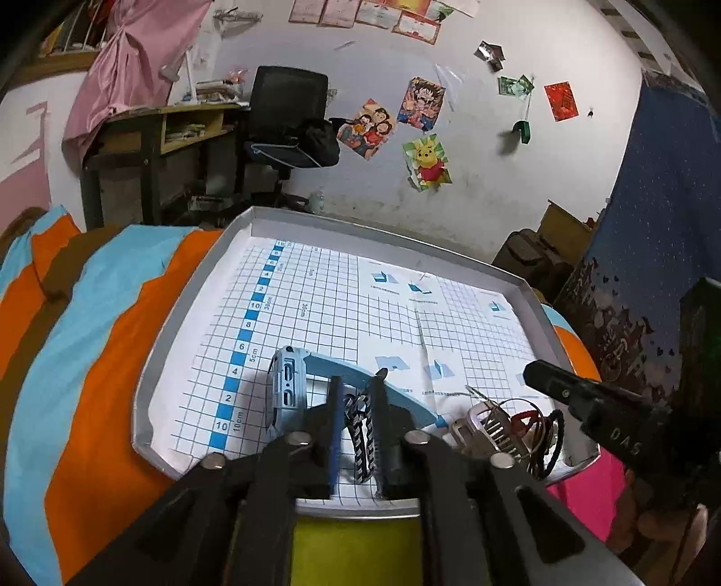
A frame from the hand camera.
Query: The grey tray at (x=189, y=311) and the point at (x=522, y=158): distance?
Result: Approximately 91.0 inches.
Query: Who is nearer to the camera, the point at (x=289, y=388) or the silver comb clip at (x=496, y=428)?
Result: That's the point at (x=289, y=388).
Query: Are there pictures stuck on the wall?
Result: Yes, several colourful pictures are stuck on the wall.
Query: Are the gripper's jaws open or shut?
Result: Slightly open
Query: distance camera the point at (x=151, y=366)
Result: Close to 4.8 inches.
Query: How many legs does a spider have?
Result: A spider has eight legs.
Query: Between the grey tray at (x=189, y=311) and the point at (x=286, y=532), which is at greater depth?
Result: The grey tray at (x=189, y=311), I'd say.
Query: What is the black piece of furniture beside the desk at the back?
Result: An office chair
